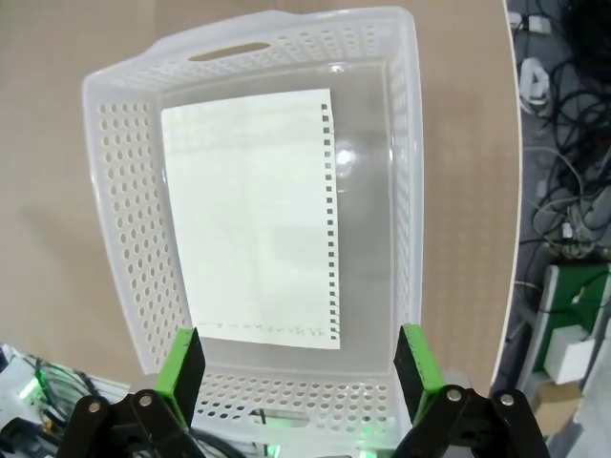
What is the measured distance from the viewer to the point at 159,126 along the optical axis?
0.864 ft

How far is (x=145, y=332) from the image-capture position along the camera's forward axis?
250 millimetres

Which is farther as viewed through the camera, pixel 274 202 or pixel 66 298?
pixel 66 298

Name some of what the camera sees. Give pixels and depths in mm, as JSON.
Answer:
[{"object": "white perforated basket", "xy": [119, 192], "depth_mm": 226}]

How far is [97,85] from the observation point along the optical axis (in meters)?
0.188

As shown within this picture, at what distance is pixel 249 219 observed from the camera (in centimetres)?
27.1

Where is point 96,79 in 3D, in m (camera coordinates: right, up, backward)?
(-0.141, 0.106, -0.185)

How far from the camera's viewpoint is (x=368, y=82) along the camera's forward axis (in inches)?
8.73

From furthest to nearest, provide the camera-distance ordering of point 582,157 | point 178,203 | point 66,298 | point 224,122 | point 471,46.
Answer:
point 582,157, point 66,298, point 178,203, point 224,122, point 471,46

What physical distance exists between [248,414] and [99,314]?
214 millimetres

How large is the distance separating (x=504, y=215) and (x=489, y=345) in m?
0.118

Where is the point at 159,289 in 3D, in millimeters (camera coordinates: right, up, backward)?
(-124, -43, -272)

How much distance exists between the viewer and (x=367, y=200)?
249 mm

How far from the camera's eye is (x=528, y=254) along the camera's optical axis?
1.069 meters

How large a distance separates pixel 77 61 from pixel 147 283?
0.769 feet

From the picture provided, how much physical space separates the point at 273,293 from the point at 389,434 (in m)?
0.151

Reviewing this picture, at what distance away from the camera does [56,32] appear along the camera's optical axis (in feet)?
0.823

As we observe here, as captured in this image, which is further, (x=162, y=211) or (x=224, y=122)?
(x=162, y=211)
